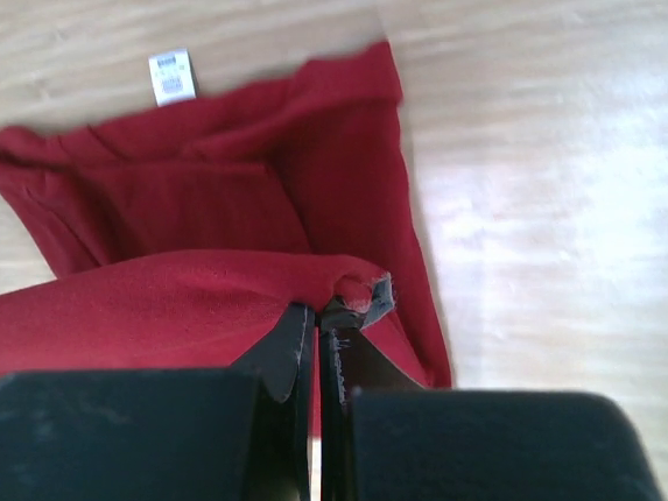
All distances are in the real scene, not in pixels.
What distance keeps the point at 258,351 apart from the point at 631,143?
0.180 metres

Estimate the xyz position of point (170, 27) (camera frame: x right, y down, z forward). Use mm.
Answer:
(-81, -110, 221)

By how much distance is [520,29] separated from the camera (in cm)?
18.1

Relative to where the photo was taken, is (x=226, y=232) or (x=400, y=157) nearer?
(x=400, y=157)

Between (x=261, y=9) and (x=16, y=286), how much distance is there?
0.297 metres

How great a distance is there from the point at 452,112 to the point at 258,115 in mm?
93

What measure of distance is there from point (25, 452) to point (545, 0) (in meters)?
0.208

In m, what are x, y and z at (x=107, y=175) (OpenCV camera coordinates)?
(-0.130, -0.043, 0.259)

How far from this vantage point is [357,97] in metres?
0.203

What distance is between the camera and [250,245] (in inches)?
9.88

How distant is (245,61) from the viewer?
0.219 metres

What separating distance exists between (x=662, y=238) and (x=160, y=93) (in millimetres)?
252

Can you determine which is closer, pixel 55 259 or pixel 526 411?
pixel 526 411

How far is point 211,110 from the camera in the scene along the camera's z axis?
230 mm

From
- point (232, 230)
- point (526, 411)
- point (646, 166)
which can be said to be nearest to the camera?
point (526, 411)

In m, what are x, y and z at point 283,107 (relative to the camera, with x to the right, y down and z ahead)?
(-0.024, -0.068, 0.216)

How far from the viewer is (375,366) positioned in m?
0.088

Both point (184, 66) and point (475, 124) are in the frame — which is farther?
point (184, 66)

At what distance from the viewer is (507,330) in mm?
246

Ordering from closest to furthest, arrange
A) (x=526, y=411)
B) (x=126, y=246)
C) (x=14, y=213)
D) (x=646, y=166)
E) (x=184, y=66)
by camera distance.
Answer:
(x=526, y=411), (x=646, y=166), (x=184, y=66), (x=126, y=246), (x=14, y=213)

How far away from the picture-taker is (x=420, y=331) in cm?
25.1

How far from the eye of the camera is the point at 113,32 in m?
0.231

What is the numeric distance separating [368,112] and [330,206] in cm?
5.1
